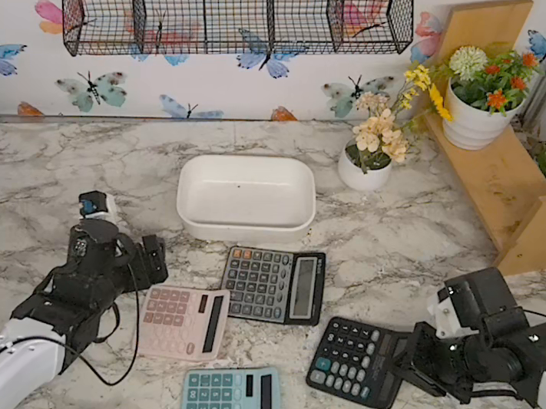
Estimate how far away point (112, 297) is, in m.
0.730
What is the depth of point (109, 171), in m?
1.152
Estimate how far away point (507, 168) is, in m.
1.057
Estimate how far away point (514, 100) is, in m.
0.987
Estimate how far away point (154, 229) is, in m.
1.061
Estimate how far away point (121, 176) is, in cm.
114.0
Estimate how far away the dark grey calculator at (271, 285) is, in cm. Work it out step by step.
Opposite edges: (220, 282), (322, 288)
Actual size ≈ 17.0 cm
Size in pixels = √((322 - 220)² + (288 - 282)²) = 102 px
Focal length ≈ 580 px
Depth = focal length · actual size / size in pixels = 580 · 17.0 / 102 = 96.7 cm
